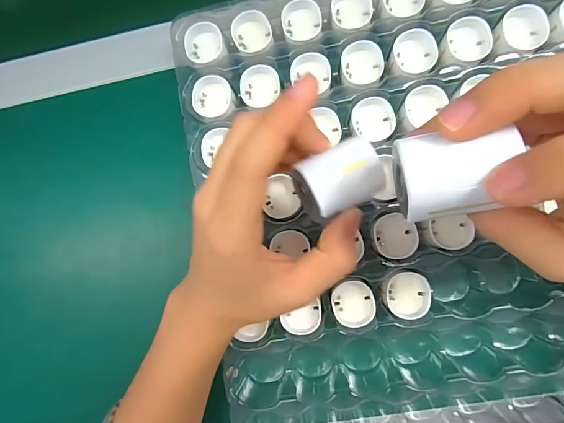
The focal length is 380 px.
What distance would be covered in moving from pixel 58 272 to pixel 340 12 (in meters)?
0.434

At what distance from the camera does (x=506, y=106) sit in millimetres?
109

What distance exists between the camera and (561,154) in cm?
10.0

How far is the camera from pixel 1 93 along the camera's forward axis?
35.8cm

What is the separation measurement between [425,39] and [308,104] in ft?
0.559

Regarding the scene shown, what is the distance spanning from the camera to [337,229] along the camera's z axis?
177mm

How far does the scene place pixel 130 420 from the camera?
244 mm

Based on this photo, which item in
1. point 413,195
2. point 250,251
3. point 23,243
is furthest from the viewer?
point 23,243

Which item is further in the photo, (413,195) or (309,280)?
(309,280)

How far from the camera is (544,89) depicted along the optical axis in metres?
0.105

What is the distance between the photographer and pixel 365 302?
0.865 ft

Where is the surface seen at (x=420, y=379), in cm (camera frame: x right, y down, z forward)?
(10.2, 12.3, 27.8)

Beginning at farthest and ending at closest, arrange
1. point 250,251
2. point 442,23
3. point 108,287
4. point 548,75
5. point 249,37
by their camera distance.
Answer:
point 108,287, point 249,37, point 442,23, point 250,251, point 548,75

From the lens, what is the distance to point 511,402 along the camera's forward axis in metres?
0.267

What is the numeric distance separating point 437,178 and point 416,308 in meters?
0.161

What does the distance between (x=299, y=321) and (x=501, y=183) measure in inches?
7.27

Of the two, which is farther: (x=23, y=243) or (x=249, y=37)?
(x=23, y=243)

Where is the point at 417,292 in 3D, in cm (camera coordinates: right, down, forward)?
(9.4, 5.6, 26.2)

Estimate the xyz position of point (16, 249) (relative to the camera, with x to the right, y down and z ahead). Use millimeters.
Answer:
(-303, 44, 432)

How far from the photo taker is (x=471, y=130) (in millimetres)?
115

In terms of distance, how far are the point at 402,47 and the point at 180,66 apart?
16.0 centimetres

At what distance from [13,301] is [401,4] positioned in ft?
1.615

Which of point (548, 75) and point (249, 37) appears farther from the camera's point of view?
point (249, 37)
